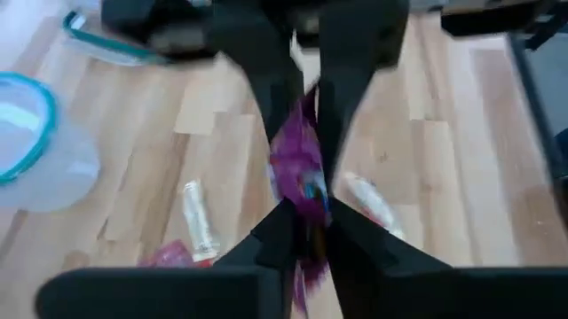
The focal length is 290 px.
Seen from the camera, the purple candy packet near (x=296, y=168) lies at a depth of 10 centimeters.
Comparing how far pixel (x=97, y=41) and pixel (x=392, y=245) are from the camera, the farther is pixel (x=97, y=41).
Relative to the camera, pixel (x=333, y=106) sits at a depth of 12 centimeters.
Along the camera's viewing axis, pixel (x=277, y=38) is 12 centimeters out.
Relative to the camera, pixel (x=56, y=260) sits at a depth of 27 centimeters.
